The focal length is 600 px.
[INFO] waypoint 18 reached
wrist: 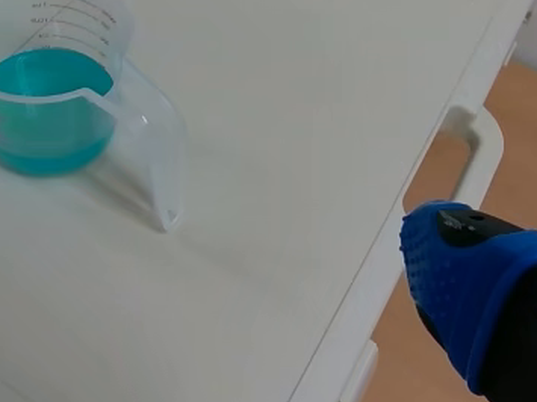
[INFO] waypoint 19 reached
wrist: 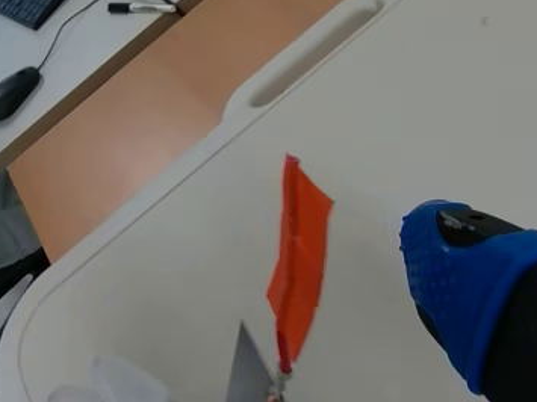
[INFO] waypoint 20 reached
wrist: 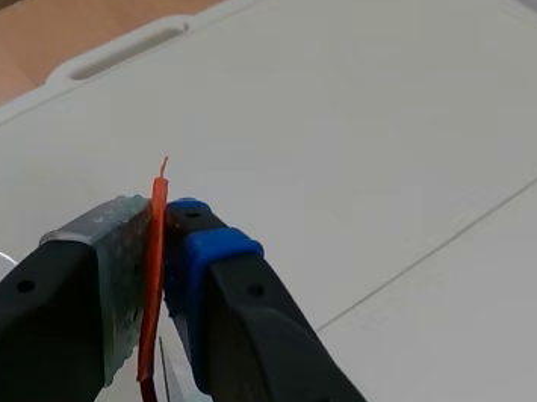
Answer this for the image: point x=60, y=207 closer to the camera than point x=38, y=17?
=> yep
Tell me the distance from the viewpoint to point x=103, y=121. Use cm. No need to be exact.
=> 41
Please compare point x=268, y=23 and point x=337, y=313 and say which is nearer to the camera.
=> point x=337, y=313
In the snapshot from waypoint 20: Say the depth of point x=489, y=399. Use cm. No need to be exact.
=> 30
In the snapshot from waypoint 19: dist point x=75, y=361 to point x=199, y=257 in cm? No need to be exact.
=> 9
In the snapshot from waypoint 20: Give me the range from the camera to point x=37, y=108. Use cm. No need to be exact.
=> 41
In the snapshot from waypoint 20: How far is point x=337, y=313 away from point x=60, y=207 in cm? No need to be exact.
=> 18
